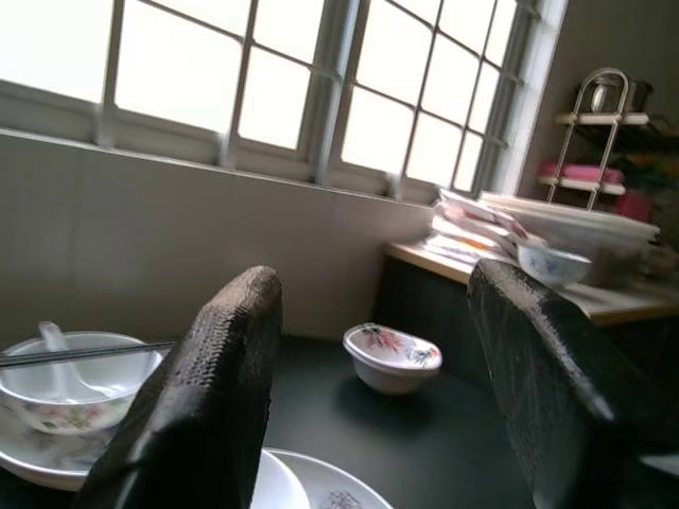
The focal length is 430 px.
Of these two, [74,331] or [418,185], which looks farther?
[418,185]

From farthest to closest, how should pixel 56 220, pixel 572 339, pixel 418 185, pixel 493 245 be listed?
pixel 418 185 > pixel 493 245 > pixel 56 220 > pixel 572 339

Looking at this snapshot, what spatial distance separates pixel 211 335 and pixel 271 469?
0.940 ft

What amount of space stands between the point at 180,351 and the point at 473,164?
1.170m

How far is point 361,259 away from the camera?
2.732ft

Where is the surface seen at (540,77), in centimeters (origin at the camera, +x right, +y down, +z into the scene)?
(52.3, -45.1, 111.2)

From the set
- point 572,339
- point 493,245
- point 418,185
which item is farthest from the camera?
point 418,185

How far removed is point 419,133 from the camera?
96.0 cm

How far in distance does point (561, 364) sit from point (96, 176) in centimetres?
55.5

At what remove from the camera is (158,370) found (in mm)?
64

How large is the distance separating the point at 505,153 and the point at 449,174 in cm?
25.4

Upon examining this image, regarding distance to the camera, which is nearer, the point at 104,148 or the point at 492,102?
the point at 104,148

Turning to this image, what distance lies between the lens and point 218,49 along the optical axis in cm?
64.4

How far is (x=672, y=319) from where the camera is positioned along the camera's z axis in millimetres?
875

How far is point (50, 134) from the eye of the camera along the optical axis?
1.751ft

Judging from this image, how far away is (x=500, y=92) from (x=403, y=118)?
1.229 ft

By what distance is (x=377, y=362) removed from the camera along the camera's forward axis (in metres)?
0.534

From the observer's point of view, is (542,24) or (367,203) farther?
(542,24)

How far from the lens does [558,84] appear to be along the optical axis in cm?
113.3

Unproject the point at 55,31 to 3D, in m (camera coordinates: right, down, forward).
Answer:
(-0.344, -0.266, 0.518)

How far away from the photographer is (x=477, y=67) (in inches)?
39.86

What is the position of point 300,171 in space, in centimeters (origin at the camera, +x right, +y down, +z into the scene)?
(-7.3, -14.8, 80.2)

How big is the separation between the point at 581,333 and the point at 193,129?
0.669 meters
